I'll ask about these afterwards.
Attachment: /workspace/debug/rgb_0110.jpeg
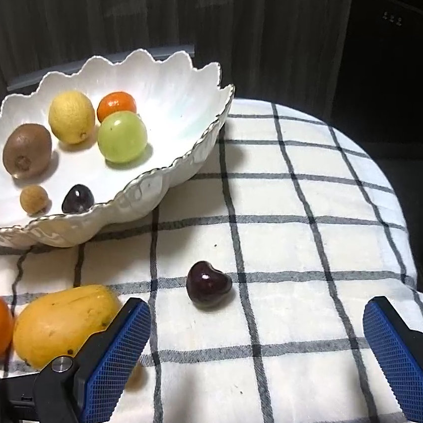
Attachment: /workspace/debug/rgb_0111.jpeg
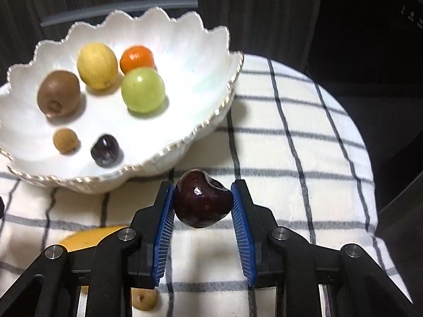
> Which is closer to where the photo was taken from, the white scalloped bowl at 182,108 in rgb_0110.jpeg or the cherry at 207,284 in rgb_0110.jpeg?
cherry
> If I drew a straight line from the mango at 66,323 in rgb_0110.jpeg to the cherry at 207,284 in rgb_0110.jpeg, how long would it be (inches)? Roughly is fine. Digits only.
3
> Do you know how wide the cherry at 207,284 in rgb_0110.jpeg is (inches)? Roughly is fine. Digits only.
1
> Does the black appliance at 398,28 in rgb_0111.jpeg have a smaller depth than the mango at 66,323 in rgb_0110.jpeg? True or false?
false
